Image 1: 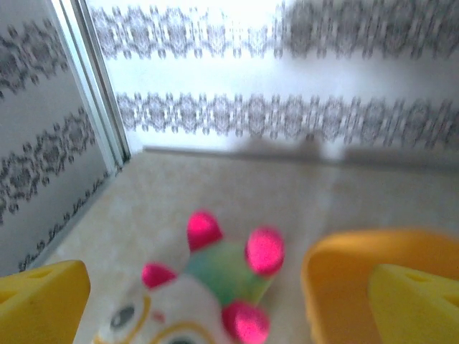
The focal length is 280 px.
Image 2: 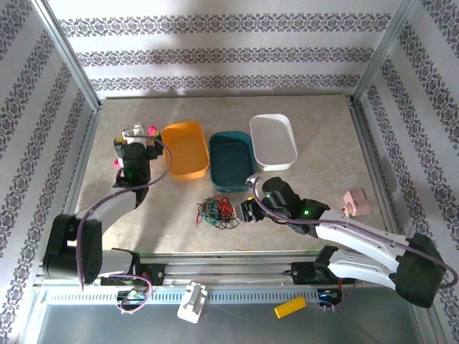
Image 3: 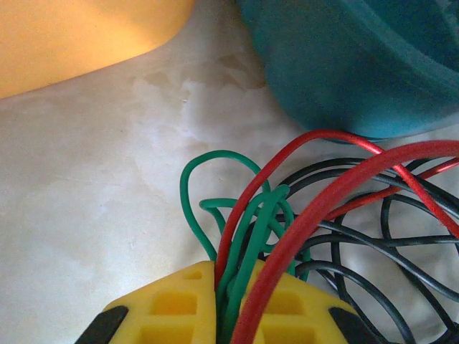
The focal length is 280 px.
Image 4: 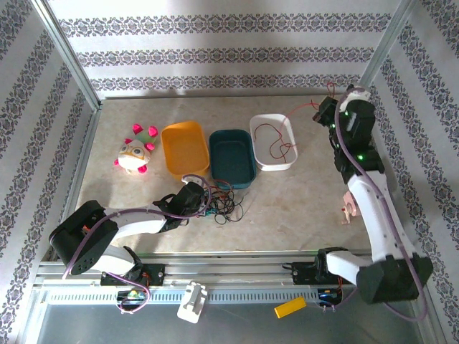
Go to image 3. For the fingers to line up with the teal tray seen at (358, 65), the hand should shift 0.03 metres to the right.
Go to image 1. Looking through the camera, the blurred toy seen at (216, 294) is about 0.23 metres away.
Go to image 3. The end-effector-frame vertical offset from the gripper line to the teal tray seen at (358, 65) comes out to 0.07 metres up.
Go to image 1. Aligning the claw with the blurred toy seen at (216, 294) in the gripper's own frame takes 0.01 metres to the left and 0.12 metres down.
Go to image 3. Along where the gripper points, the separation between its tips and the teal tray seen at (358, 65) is 0.01 metres.
